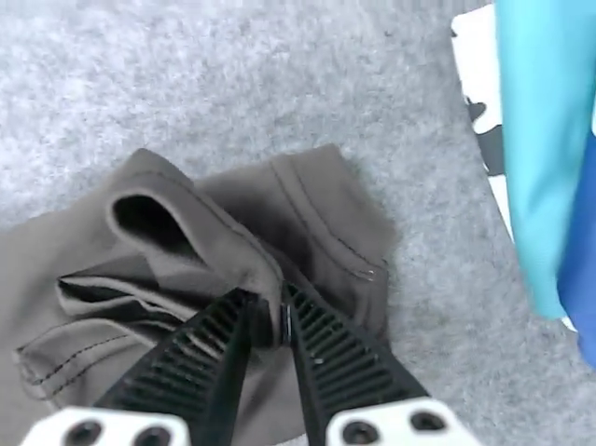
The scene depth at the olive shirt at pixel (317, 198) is eighteen centimetres.
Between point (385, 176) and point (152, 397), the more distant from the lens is point (385, 176).
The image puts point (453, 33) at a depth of seventeen centimetres.
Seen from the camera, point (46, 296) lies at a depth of sixteen centimetres.
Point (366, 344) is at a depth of ten centimetres.
